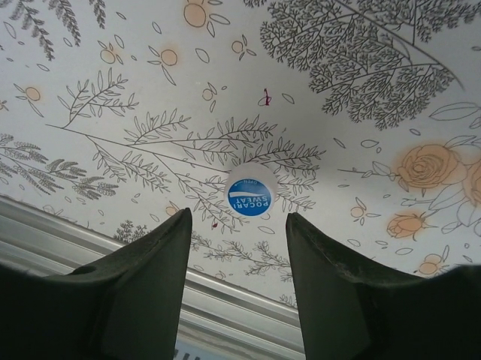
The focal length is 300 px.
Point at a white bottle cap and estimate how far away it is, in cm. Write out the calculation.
Position in the image: (251, 185)
Edges: (250, 163), (250, 216)
Size in the image = 216 - 163 = 53 px
Real size ≈ 3.1 cm
Distance from the camera = focal length * real size / size in the image = 300 * 3.1 / 53 = 17.5 cm
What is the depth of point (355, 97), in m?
0.146
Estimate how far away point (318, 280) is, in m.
0.086
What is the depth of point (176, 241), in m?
0.113
